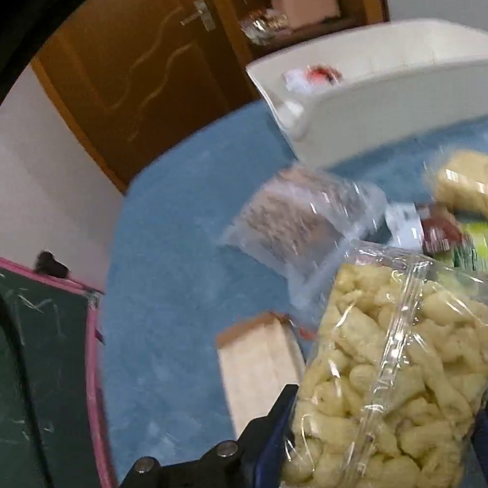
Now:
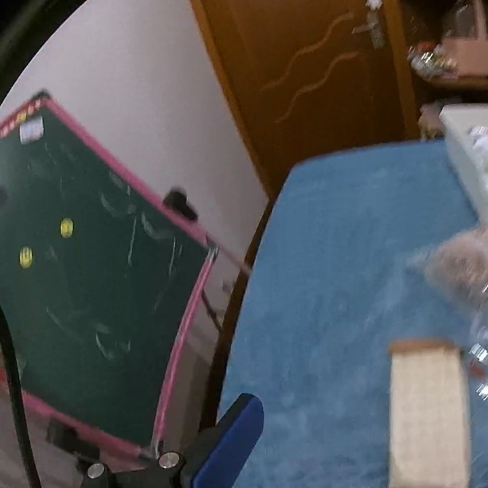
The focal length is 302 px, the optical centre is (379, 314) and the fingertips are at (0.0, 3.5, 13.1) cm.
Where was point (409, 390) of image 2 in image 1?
[240, 382]
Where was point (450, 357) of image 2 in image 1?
[273, 330]
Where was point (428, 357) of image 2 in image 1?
[250, 340]
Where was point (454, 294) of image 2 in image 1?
[270, 256]
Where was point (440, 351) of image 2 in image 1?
[260, 328]
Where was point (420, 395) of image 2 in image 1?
[251, 383]
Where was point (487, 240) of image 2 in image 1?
[293, 179]
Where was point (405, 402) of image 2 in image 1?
[239, 397]
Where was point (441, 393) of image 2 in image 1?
[271, 374]
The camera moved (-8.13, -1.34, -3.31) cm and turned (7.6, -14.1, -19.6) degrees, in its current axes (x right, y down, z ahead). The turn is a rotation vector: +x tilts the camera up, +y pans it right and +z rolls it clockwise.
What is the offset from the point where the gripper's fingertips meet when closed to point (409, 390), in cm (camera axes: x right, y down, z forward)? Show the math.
Match in image 1: (240, 382)
Lens distortion: too large to triangulate
Estimated depth ≈ 22.1 cm
Right of the camera ≈ 2.3 cm
Down from the camera ≈ 5.7 cm
From the fingertips = (right, down, depth) - fingertips = (2.3, 5.7, 22.1) - (0.0, 3.5, 13.1) = (2.3, 2.2, 9.0) cm
Between the fingers? no
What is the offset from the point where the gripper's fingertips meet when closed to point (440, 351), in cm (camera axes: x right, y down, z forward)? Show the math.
Match in image 1: (260, 328)
Lens distortion: small
Corrected for the turn = (260, 328) rotated by (-7.6, 14.1, 19.6) degrees = (333, 339)
Disparity in x = 333 - 440 = -107 px
Pixels from centre = 333 - 379 = -46 px
Depth = (focal length · move right - pixels from centre · move ahead) / disparity = (302 · (-8.13) - (-46) · (-3.31)) / (-107) = (-2455.26 - 152.26) / (-107) = -2607.52 / (-107) = 24.4 cm
Right of the camera = (x - centre x) · depth / focal length = (440 - 379) · 24.4 / 302 = 4.9 cm
Down from the camera = (y - centre y) · depth / focal length = (351 - 314) · 24.4 / 302 = 3.0 cm
From the fingertips = (right, down, depth) - fingertips = (4.9, 3.0, 24.4) - (0.0, 3.5, 13.1) = (4.9, -0.5, 11.3) cm
Between the fingers? no
